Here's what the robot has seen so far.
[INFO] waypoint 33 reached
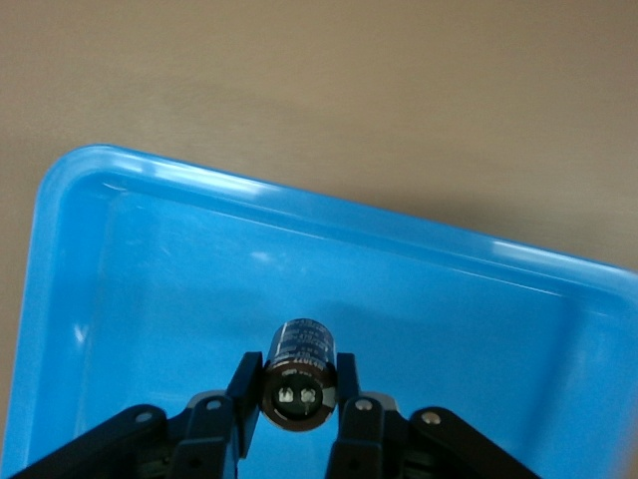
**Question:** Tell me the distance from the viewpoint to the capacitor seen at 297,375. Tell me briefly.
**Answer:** 142 millimetres, roughly.

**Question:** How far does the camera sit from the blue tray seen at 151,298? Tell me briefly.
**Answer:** 230 millimetres or so.

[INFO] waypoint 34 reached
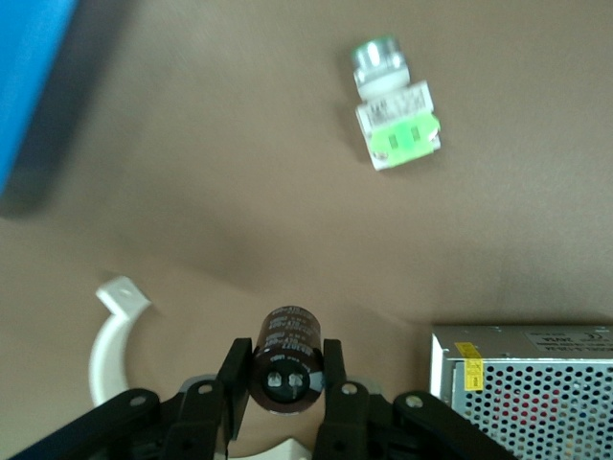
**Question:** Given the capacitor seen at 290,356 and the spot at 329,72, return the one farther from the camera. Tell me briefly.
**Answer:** I'd go with the spot at 329,72.

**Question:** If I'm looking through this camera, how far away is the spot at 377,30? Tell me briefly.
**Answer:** Its depth is about 206 millimetres.

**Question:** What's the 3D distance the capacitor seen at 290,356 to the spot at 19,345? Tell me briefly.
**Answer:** Somewhere around 258 millimetres.

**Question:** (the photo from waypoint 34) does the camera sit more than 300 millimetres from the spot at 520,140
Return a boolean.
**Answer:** false

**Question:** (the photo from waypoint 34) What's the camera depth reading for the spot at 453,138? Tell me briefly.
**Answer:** Its depth is about 216 millimetres.

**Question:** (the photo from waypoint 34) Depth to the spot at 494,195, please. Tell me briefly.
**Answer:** 222 millimetres from the camera.

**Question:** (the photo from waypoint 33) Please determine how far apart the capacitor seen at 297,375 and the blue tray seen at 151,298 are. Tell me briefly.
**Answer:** Straight line: 130 millimetres.

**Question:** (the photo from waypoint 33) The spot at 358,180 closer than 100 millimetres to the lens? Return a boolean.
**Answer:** false

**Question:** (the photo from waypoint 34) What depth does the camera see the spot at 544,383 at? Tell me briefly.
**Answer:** 213 millimetres or so.

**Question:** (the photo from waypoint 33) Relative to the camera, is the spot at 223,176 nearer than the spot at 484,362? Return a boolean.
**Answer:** true

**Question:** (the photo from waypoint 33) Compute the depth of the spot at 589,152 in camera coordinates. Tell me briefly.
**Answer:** The spot at 589,152 sits about 217 millimetres away.

